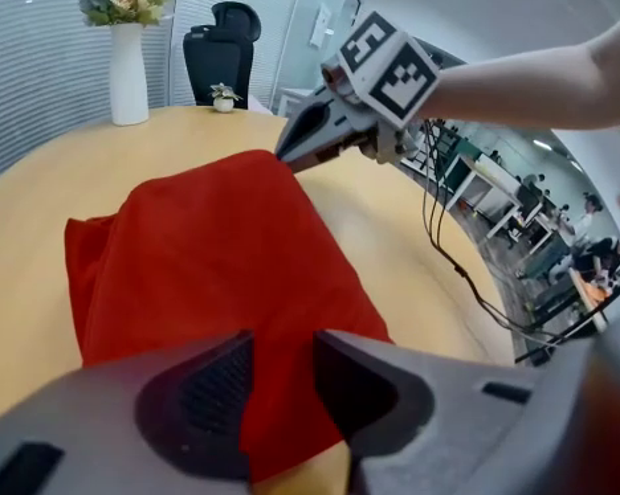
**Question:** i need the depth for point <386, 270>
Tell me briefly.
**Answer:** From where the picture was taken, point <386, 270> is about 0.243 m away.

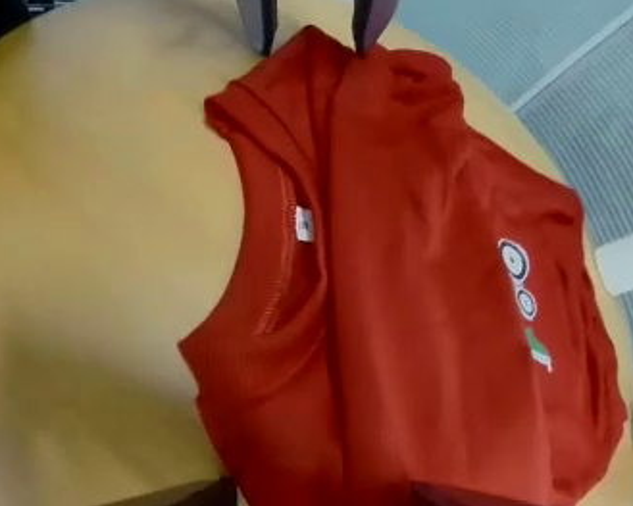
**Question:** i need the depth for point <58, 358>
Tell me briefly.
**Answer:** From where the picture was taken, point <58, 358> is about 0.085 m away.

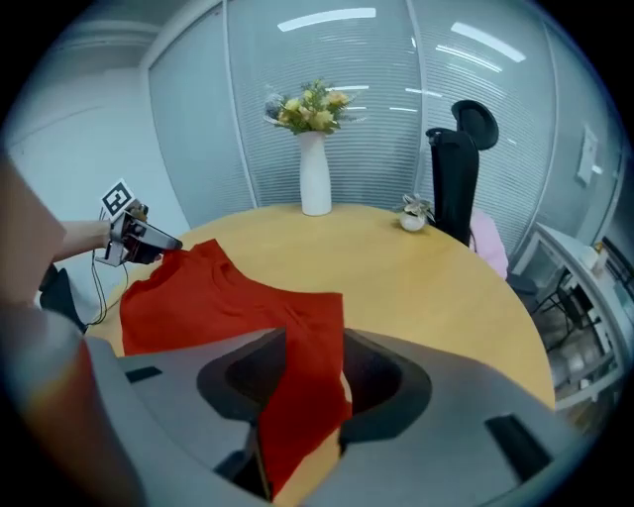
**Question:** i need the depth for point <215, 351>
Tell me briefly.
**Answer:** From where the picture was taken, point <215, 351> is about 0.055 m away.

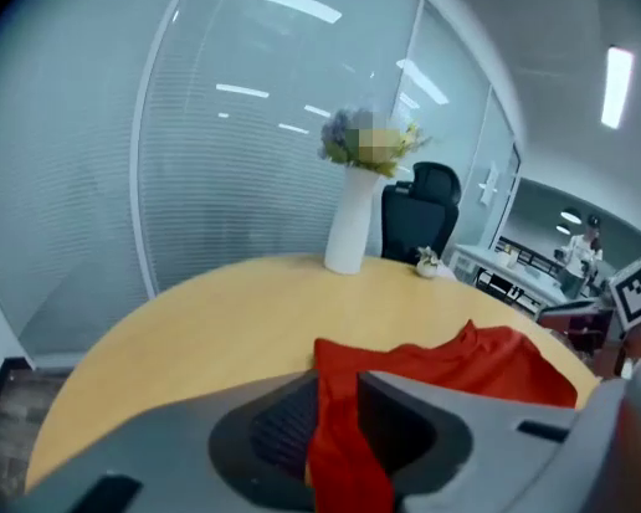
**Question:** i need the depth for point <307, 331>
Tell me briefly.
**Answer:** From where the picture was taken, point <307, 331> is about 0.249 m away.

